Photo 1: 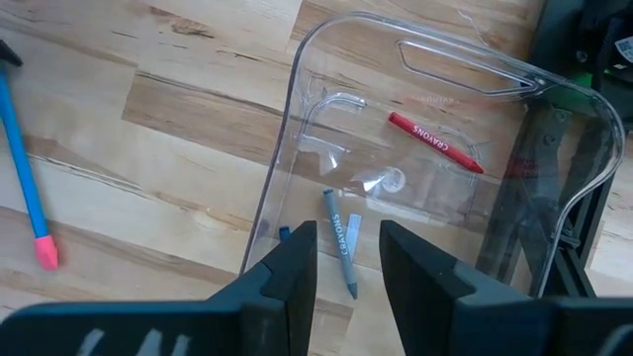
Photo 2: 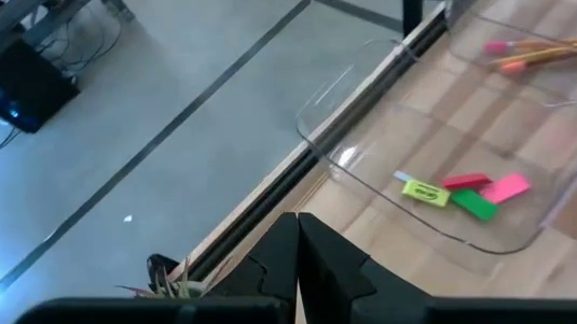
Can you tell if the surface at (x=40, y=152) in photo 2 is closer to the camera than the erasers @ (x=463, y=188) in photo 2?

No

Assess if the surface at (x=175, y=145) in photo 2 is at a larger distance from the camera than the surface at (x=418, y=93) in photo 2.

Yes

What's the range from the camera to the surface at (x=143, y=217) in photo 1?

Approximately 246 millimetres

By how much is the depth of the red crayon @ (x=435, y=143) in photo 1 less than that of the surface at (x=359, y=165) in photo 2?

225 millimetres

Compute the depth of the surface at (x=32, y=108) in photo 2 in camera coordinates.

Approximately 2596 millimetres

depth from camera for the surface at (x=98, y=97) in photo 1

Approximately 240 millimetres

